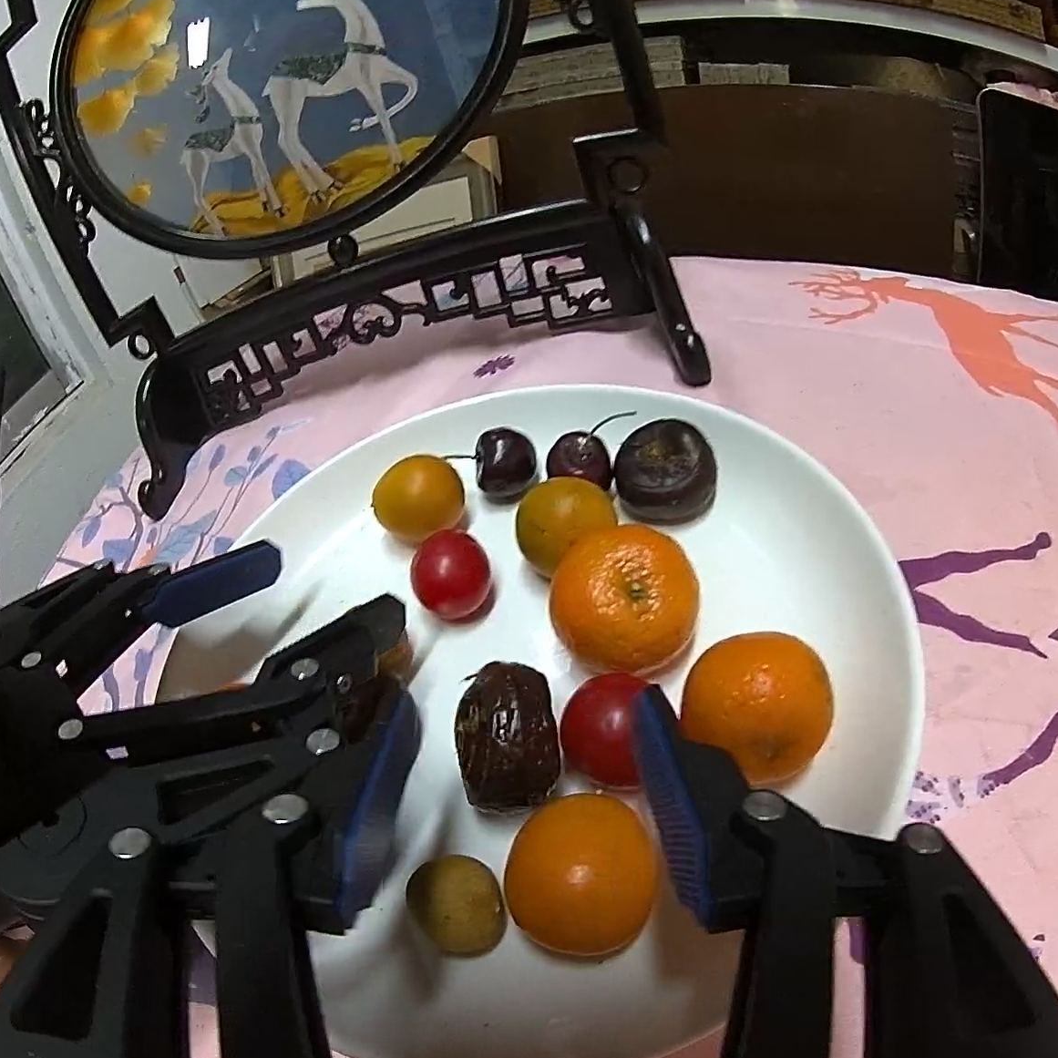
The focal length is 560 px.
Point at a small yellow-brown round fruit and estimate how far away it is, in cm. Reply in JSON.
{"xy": [422, 492], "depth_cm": 21.5}
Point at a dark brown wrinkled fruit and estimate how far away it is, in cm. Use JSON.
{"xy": [508, 751], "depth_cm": 13.2}
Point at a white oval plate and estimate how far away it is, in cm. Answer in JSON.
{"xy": [786, 553], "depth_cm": 17.8}
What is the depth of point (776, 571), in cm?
17.8
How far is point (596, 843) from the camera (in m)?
0.110
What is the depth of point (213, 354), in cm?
33.8
